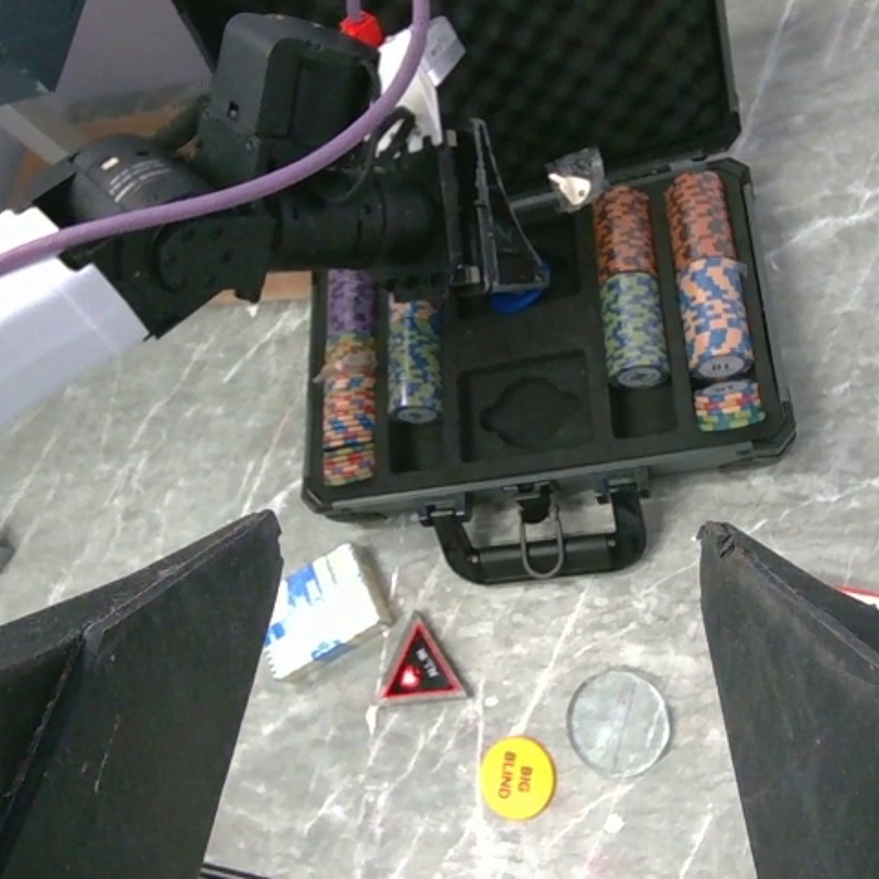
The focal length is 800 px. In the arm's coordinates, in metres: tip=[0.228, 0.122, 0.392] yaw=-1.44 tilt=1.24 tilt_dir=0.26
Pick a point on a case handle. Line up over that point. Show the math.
Case handle: at (575, 553)
Spot straight below the gripper: (718, 669)
Offset right in the picture ≈ -0.081 m
Offset up in the picture ≈ 0.072 m
Picture right, in the arm's axes = (cos(yaw), sin(yaw)) = (cos(-1.44), sin(-1.44)) = (0.130, -0.991)
Picture up, in the arm's axes = (-sin(yaw), cos(yaw)) = (0.991, 0.130)
Move = offset right · picture right + offset up · picture up = -0.081 · (0.130, -0.991) + 0.072 · (0.991, 0.130) = (0.061, 0.090) m
Goal = tip + move = (0.228, 0.122) + (0.061, 0.090) = (0.289, 0.212) m
Length of the move = √(0.061² + 0.090²) = 0.109 m
Lined up before the move (within 0.02 m)? 0.109 ≥ 0.02, so no
